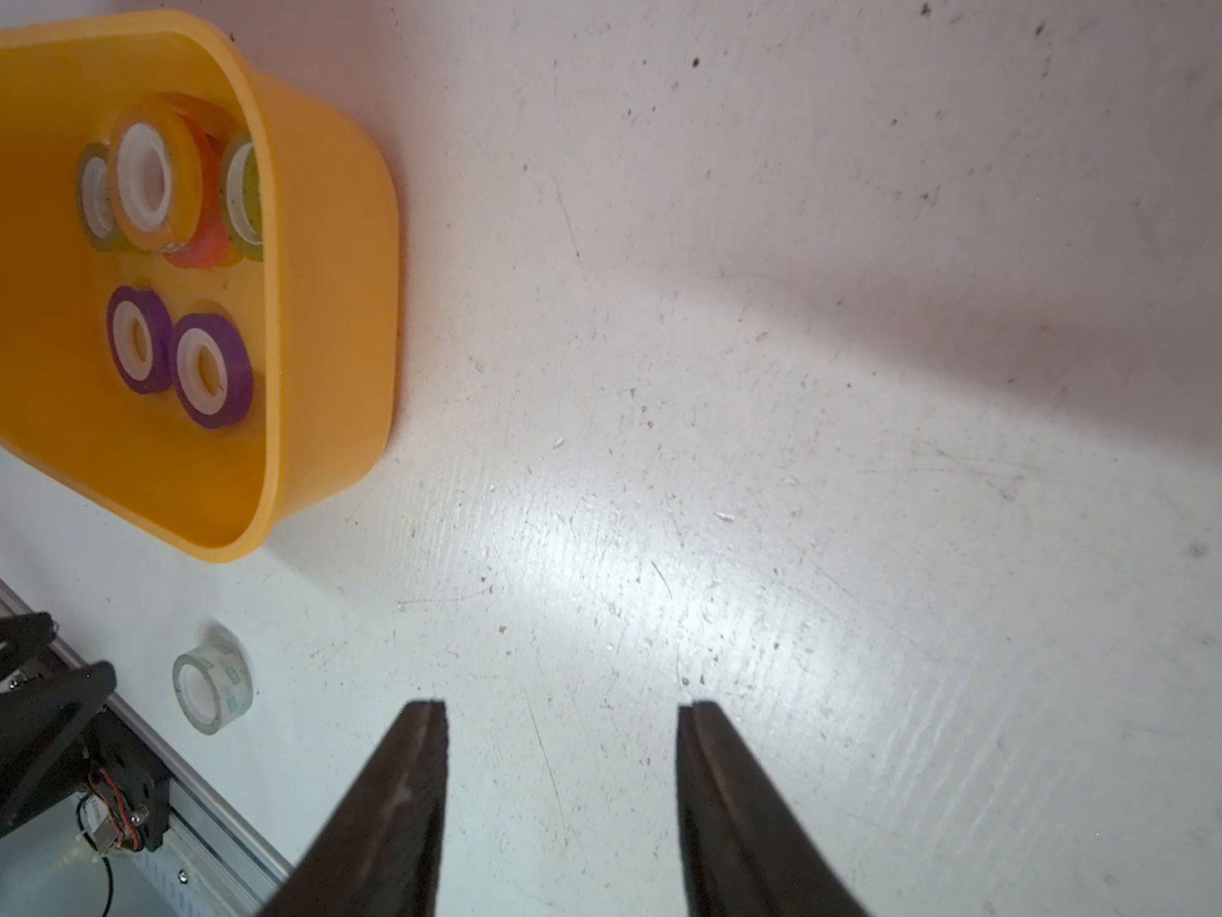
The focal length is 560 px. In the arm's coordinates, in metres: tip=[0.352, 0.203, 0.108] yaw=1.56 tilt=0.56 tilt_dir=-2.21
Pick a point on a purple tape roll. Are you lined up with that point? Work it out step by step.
Purple tape roll: at (213, 370)
Going straight down, the gripper lands at: (715, 544)
Offset right in the picture: about -0.254 m
Offset up in the picture: about 0.043 m
Picture right, in the arm's axes = (cos(yaw), sin(yaw)) = (cos(1.56), sin(1.56)) = (0.011, 1.000)
Picture up, in the arm's axes = (-sin(yaw), cos(yaw)) = (-1.000, 0.011)
Move = offset right * picture right + offset up * picture up = -0.254 * (0.011, 1.000) + 0.043 * (-1.000, 0.011) = (-0.046, -0.254) m
New position = tip + move = (0.352, 0.203) + (-0.046, -0.254) = (0.306, -0.051) m
Distance to move = sqrt((-0.046)^2 + (-0.254)^2) = 0.258 m
Lined up (within 0.02 m)? 0.258 >= 0.02, so no
